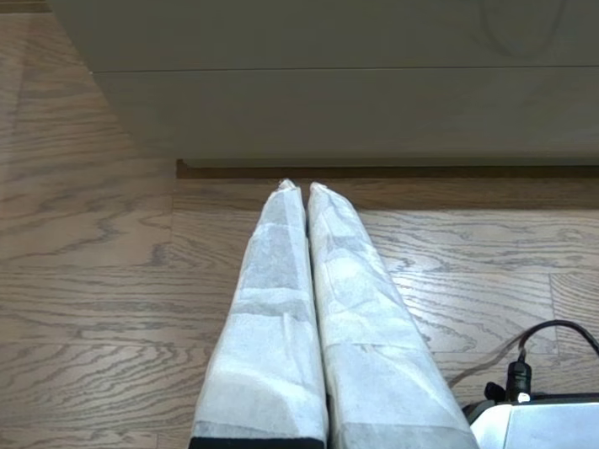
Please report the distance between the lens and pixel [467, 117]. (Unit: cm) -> 75.2 centimetres
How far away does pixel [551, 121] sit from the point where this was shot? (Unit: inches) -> 30.4 inches
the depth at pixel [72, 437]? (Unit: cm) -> 82.1 centimetres
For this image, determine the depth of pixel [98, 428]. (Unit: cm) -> 82.6 centimetres
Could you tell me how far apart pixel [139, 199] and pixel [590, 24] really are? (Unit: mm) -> 696 millimetres
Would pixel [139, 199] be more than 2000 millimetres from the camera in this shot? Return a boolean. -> False
